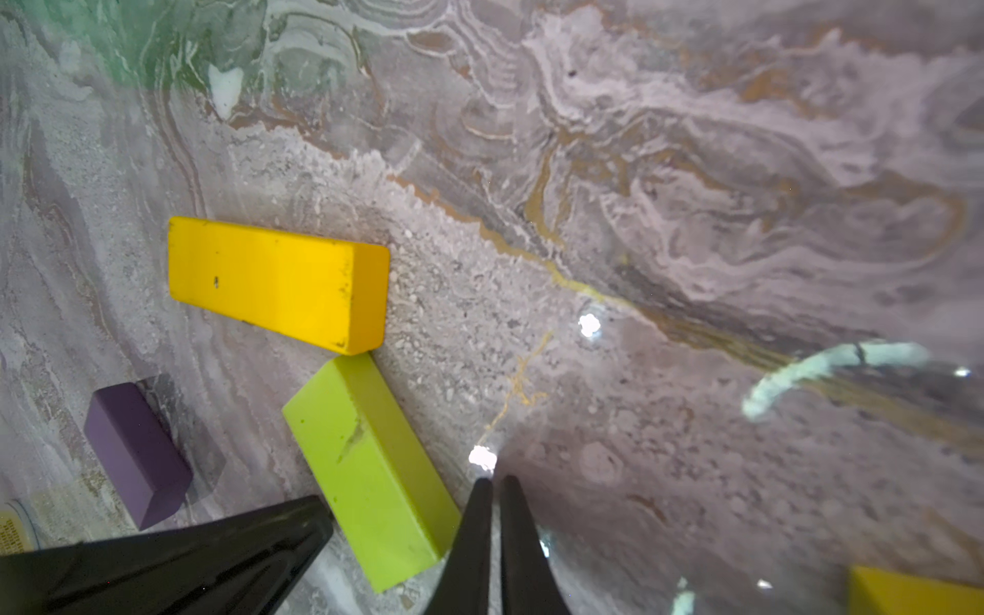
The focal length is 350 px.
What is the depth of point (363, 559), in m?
0.103
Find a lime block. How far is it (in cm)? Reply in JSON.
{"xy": [372, 468], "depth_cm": 9.8}
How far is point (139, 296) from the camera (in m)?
0.170
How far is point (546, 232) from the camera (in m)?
0.087
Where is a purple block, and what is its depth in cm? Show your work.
Position in the image: (136, 453)
Edges: (101, 388), (173, 513)
Size in pixels = √((173 - 101)² + (513 - 388)²) = 144 px
Physical size ≈ 6.7 cm
Depth = focal length × physical size / size in pixels = 350 × 6.7 / 144 = 16.3 cm
